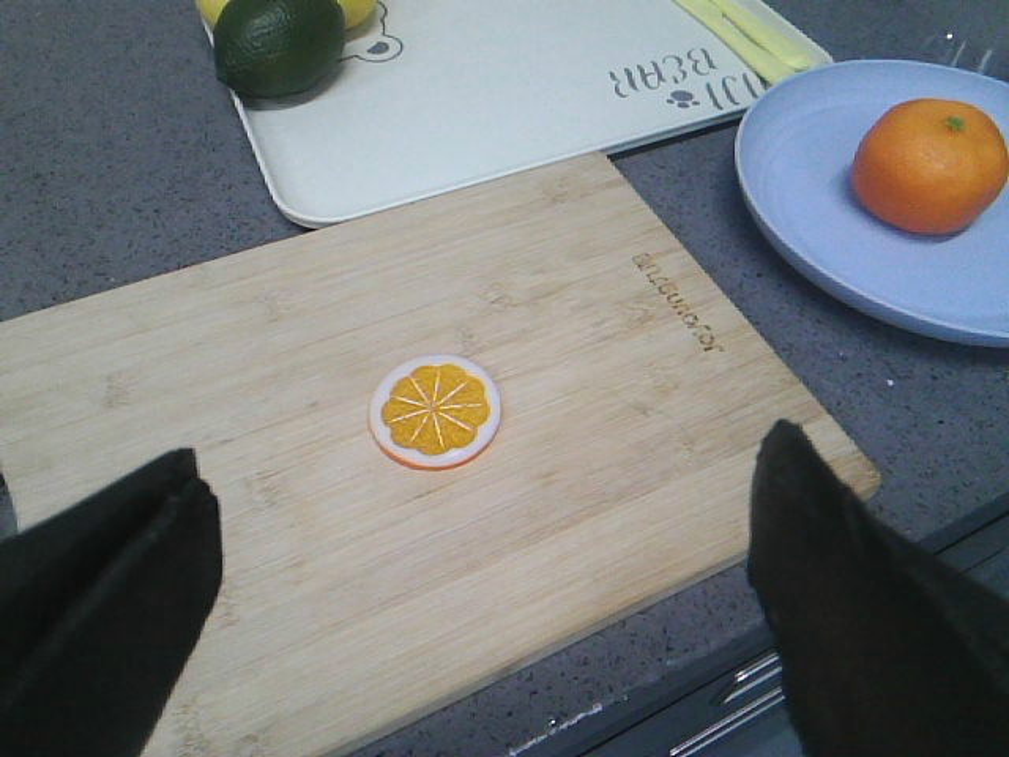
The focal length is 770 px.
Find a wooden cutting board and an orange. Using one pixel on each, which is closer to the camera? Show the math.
Wooden cutting board: at (390, 587), depth ≈ 28.9 cm
Orange: at (930, 166), depth ≈ 38.8 cm
Depths: 28.9 < 38.8
Closer: wooden cutting board
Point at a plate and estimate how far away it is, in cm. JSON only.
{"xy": [940, 287], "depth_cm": 39.4}
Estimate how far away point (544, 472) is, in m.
0.320
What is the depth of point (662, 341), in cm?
36.6
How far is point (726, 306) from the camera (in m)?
0.380
